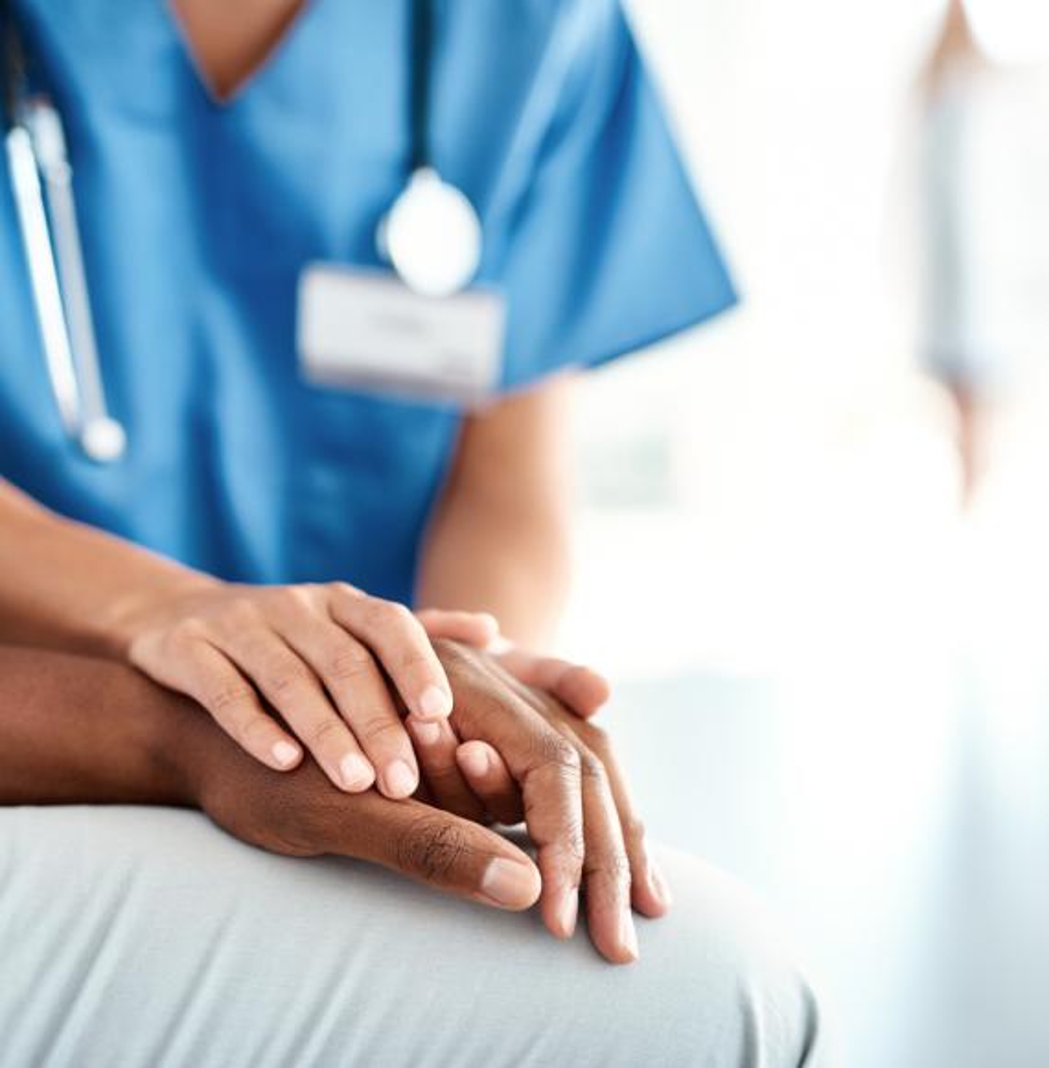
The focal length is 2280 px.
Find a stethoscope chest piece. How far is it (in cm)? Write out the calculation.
Position in the image: (433, 236)
Endpoints: (420, 168), (442, 295)
Size in pixels = √((442 - 420)² + (295 - 168)²) = 129 px
True size ≈ 4.6 cm
Distance from the camera = focal length × true size / size in pixels = 2280 × 4.6 / 129 = 81.3 cm
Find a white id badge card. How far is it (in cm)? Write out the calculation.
Position in the image: (398, 336)
Endpoints: (299, 315), (501, 358)
Size in pixels = √((501 - 299)² + (358 - 315)²) = 207 px
True size ≈ 7.6 cm
Distance from the camera = focal length × true size / size in pixels = 2280 × 7.6 / 207 = 83.7 cm
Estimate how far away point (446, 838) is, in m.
0.55
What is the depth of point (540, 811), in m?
0.57
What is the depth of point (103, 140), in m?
0.78
